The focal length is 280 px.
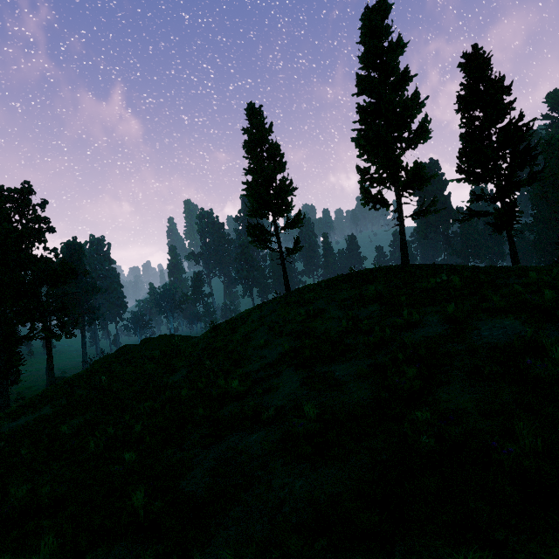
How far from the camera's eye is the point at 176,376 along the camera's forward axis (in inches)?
632

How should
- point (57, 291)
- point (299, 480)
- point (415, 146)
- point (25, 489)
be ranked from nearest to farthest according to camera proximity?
point (299, 480) < point (25, 489) < point (415, 146) < point (57, 291)

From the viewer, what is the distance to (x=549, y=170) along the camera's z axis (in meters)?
72.4

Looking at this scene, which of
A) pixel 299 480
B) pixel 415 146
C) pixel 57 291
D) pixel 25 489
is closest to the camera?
pixel 299 480

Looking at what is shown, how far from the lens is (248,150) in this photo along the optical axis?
75.7 feet

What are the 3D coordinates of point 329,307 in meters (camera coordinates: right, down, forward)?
(2.52, 1.38, 14.01)

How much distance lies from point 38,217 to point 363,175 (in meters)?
40.4

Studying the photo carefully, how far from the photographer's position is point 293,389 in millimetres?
6723

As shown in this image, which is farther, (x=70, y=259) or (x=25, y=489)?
(x=70, y=259)

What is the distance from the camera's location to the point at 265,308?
63.2 ft

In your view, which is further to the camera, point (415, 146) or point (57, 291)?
point (57, 291)

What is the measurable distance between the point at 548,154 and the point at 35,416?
108 metres

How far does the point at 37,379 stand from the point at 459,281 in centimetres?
9447

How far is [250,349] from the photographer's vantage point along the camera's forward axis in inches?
572

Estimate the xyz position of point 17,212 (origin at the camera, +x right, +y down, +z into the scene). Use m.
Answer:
(-33.14, -8.46, 35.41)

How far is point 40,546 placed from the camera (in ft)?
11.4

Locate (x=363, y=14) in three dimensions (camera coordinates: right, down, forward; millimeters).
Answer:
(5221, -16420, 17312)

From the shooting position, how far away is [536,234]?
78250mm

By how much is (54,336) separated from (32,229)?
13878 millimetres

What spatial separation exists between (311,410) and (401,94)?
21.1m

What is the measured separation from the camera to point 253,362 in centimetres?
1198

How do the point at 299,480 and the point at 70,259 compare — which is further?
the point at 70,259

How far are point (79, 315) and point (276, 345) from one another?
2879 inches
